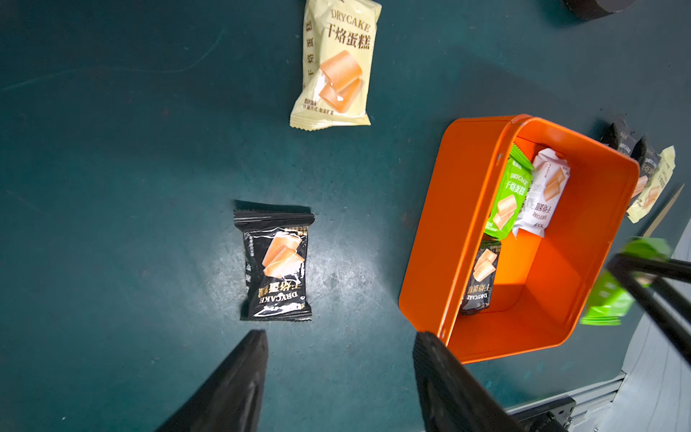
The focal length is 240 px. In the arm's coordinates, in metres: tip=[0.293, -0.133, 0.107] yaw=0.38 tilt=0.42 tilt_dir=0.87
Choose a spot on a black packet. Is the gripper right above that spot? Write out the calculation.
Black packet: at (276, 261)
Going straight down, the gripper lands at: (300, 256)
Gap right in the picture ≈ -0.017 m
Gap up in the picture ≈ -0.001 m
Picture right, in the arm's axes = (cos(yaw), sin(yaw)) = (cos(0.38), sin(0.38)) = (0.929, 0.371)
Picture up, in the arm's axes = (-sin(yaw), cos(yaw)) = (-0.371, 0.929)
Move = gap right × picture right + gap up × picture up = -0.017 × (0.929, 0.371) + (-0.001) × (-0.371, 0.929) = (-0.015, -0.007) m
New position = tip + move = (0.293, -0.133) + (-0.015, -0.007) = (0.278, -0.140) m
Distance to move = √((-0.015)² + (-0.007)²) = 0.017 m
Lined up (within 0.02 m)? 0.017 < 0.02, so yes
